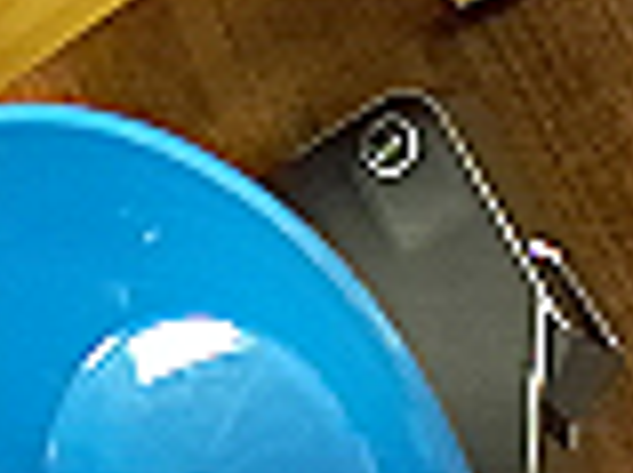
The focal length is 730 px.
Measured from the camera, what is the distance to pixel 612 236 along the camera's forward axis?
848mm

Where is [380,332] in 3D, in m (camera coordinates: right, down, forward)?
(0.011, 0.017, 0.127)

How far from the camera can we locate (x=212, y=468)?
0.604ft

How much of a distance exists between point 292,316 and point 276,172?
0.585 m

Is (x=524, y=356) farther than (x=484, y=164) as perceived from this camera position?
No

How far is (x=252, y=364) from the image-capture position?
0.607 feet

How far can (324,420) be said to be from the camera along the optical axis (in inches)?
6.83

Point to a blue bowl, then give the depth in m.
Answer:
(76,412), 0.204 m

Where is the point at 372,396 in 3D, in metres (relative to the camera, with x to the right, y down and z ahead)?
(0.012, 0.034, 0.152)

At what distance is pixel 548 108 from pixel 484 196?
0.303 metres

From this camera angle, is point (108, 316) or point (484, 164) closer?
point (108, 316)

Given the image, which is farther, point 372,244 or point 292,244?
point 372,244

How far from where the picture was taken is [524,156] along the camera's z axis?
0.890m

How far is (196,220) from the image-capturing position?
16.0 cm

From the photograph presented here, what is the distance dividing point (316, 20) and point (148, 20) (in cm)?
30.4

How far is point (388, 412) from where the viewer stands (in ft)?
0.458

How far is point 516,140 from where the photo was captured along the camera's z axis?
893mm

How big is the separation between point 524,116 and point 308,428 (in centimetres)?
78.3
